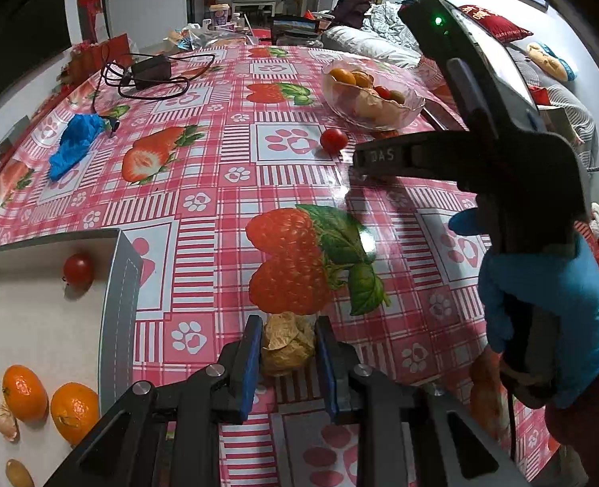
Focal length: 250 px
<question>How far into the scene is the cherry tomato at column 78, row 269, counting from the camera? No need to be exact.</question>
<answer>That's 4 in.</answer>
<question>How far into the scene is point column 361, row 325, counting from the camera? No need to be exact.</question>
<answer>That's 5 in.</answer>
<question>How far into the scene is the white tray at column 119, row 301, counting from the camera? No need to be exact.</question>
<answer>That's 4 in.</answer>
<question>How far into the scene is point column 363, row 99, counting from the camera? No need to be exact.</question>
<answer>That's 8 in.</answer>
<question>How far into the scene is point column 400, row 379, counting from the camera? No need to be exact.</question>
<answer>That's 5 in.</answer>
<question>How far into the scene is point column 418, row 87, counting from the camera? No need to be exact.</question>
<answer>That's 16 in.</answer>
